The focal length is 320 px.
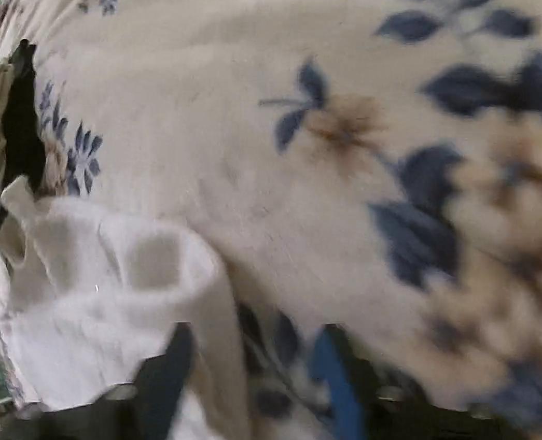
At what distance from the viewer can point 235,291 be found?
147mm

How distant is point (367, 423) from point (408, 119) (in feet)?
0.32

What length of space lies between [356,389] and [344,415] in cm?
1.0

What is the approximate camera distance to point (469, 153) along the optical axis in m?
0.09

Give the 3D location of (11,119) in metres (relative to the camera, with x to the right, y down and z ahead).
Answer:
(-0.324, -0.139, 0.286)

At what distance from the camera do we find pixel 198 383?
0.450 ft

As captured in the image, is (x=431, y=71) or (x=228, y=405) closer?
(x=431, y=71)

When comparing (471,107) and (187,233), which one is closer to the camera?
(471,107)

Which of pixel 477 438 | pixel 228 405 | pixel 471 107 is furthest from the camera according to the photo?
pixel 228 405

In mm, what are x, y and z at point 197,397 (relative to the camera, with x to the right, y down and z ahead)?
(-36, 88, 136)

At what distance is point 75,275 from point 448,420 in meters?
0.26

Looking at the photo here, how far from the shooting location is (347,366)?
0.286ft

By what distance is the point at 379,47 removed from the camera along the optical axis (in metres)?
0.11

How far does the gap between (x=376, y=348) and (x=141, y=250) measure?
0.13 metres

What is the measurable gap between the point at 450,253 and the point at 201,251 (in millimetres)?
109

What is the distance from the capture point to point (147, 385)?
7.6 cm

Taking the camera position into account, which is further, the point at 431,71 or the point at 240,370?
the point at 240,370

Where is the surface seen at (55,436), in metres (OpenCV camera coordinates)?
(-0.056, 0.055, 0.053)

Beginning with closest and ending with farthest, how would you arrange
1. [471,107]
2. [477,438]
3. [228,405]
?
[477,438], [471,107], [228,405]

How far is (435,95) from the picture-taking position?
9.7cm

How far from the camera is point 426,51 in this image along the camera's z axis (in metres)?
0.10

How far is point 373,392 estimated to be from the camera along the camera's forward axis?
7.5 centimetres

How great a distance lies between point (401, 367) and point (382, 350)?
0.036 ft
